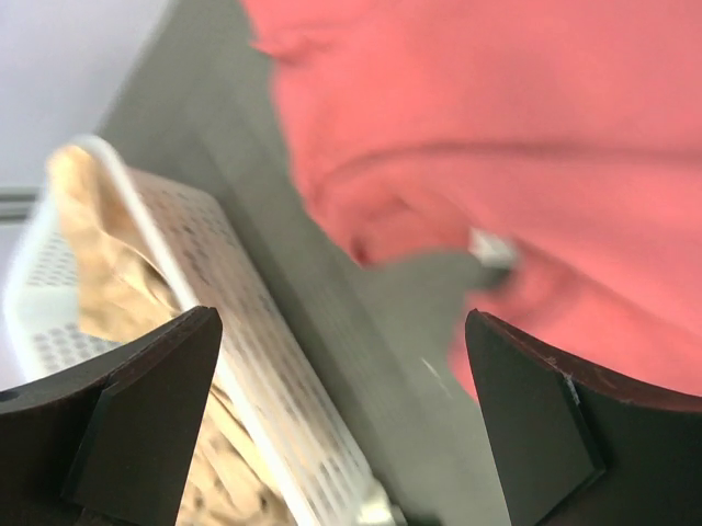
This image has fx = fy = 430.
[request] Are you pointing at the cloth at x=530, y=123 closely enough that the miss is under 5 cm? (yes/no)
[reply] no
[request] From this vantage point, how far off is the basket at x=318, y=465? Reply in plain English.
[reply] Around 27.5 cm.
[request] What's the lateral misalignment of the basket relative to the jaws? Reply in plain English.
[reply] Around 1.8 cm left.
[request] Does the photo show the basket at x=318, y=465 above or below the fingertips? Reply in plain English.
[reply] The basket at x=318, y=465 appears below the fingertips in the photo.
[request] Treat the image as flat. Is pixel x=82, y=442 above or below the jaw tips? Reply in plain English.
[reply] Pixel x=82, y=442 appears below the jaw tips in the image.
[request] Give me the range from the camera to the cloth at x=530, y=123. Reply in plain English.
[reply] It's about 23.9 cm away.
